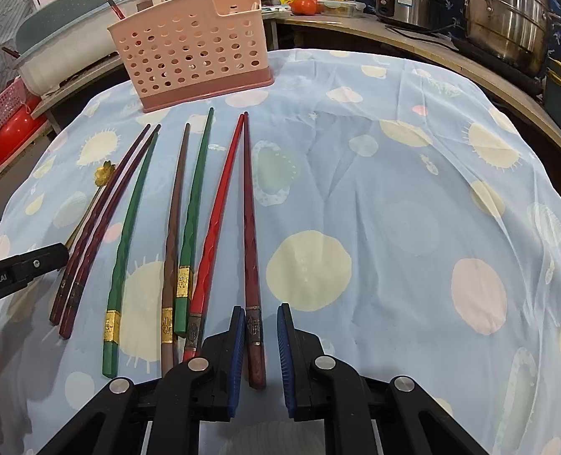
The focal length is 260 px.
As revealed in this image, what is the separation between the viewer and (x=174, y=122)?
258 mm

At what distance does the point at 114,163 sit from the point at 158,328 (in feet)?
0.64

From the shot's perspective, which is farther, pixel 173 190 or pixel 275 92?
pixel 275 92

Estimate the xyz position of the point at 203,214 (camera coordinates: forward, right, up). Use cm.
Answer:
(16.9, -5.1, 0.9)

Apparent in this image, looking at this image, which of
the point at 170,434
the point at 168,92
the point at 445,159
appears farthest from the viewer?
the point at 168,92

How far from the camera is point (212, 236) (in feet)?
0.51

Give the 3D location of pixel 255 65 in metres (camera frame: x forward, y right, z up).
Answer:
(0.280, -0.028, 0.205)

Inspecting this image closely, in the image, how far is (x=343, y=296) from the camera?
0.13 m

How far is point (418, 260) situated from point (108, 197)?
246mm

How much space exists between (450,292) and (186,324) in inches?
5.72

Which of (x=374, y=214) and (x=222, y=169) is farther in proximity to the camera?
(x=222, y=169)

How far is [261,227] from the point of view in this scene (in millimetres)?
159

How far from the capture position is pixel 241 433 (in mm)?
87

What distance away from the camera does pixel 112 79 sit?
0.52 metres

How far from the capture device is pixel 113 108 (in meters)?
0.33

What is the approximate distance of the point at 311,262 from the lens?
0.14 m

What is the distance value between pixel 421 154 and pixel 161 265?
21.0 cm

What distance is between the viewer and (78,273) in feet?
0.47

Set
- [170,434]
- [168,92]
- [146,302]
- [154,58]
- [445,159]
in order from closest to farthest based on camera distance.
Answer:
[170,434], [146,302], [445,159], [154,58], [168,92]

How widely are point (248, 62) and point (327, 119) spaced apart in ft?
0.46

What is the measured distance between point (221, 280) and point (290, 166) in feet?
0.33

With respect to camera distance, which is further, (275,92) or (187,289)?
(275,92)

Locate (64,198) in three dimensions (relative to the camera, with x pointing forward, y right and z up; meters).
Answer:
(0.205, -0.228, 0.038)
